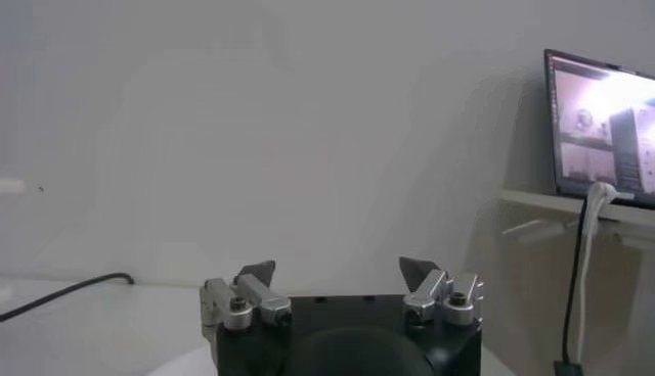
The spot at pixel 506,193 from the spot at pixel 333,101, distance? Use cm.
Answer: ~35.3 centimeters
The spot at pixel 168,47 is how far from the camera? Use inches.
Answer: ~19.1 inches
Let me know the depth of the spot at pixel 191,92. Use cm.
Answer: ~50.4 centimeters
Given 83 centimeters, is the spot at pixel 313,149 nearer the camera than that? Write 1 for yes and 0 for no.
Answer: 1
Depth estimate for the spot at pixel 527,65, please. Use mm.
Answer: ~640 millimeters
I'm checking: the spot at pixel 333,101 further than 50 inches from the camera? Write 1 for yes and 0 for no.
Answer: 0
